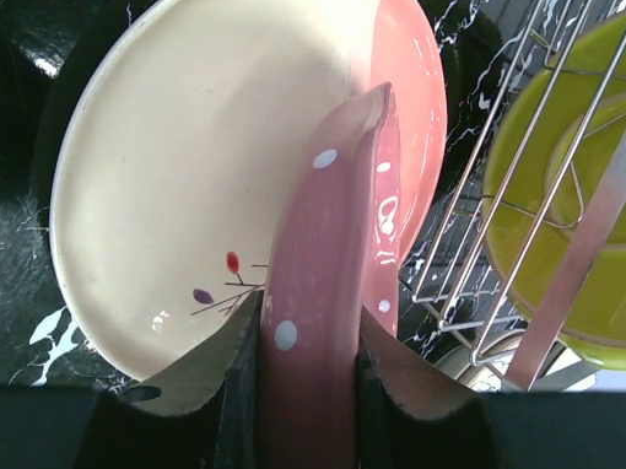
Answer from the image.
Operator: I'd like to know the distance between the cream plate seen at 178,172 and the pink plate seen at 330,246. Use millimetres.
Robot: 95
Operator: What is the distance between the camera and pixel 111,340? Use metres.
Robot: 0.193
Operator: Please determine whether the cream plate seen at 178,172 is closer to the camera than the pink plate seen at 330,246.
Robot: No.
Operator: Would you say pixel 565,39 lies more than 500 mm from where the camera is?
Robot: No.
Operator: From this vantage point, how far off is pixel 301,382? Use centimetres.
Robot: 10.2
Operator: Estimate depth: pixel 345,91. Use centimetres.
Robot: 21.9
